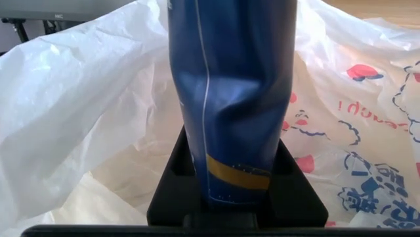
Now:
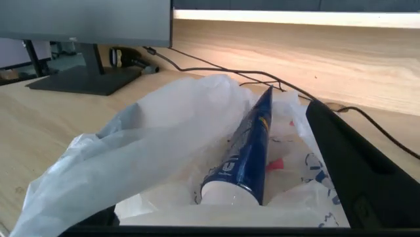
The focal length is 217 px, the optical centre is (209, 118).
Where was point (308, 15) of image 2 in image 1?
out of view
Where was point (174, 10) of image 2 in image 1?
out of view
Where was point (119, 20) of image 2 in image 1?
out of view
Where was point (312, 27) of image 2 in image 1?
out of view
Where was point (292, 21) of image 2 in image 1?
out of view
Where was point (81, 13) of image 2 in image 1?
out of view
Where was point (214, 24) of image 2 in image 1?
out of view
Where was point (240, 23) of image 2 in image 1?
out of view
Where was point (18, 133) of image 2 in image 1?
out of view
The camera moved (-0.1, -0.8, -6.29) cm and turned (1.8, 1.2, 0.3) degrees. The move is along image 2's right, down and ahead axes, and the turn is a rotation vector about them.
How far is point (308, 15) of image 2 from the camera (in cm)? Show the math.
Same point in image 1: out of view, so can't triangulate
Depth by eye: about 36.1 cm
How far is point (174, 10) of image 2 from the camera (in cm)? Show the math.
Same point in image 1: out of view, so can't triangulate
Depth by eye: about 48.2 cm
